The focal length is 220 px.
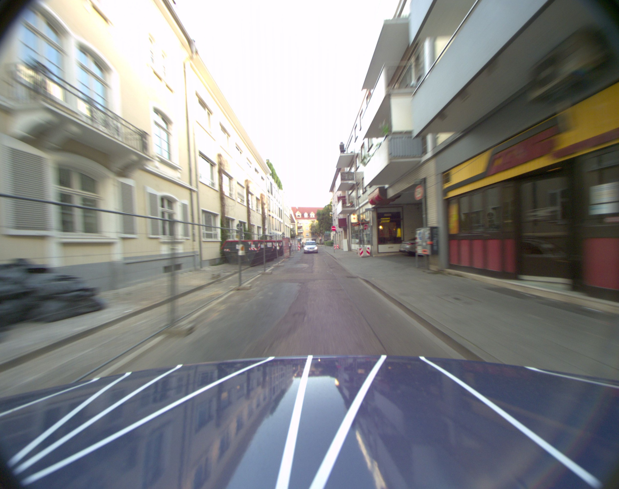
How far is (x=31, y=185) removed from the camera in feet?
17.6

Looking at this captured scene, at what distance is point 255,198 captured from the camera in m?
27.9

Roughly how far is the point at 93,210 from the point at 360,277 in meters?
10.3

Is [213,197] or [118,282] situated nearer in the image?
[118,282]

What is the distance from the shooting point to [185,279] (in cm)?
1043

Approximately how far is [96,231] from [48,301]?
363 cm

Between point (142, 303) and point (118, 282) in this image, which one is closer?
point (142, 303)

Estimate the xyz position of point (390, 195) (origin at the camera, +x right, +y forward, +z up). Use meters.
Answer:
(4.64, 12.59, 2.95)

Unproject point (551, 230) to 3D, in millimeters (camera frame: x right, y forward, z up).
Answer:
(6018, 5445, 414)

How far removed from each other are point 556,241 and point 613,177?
62.7 inches

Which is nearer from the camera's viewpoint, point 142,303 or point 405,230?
point 142,303

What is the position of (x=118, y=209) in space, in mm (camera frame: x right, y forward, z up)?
(-6893, 7805, 1357)

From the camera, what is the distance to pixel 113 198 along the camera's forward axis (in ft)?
25.1

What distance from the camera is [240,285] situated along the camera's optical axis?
887 cm

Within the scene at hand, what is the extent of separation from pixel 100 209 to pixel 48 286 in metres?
3.52

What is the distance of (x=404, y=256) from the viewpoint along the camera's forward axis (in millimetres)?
16056

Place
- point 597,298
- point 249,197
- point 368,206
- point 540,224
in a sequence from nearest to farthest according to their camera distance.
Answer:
point 597,298 → point 540,224 → point 368,206 → point 249,197

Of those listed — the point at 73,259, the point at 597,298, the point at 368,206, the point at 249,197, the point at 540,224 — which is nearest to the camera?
the point at 597,298

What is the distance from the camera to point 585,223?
3.85 metres

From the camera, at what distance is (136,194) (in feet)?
28.8

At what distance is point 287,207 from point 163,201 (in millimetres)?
58215

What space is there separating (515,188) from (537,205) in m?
0.93

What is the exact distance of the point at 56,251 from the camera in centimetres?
596
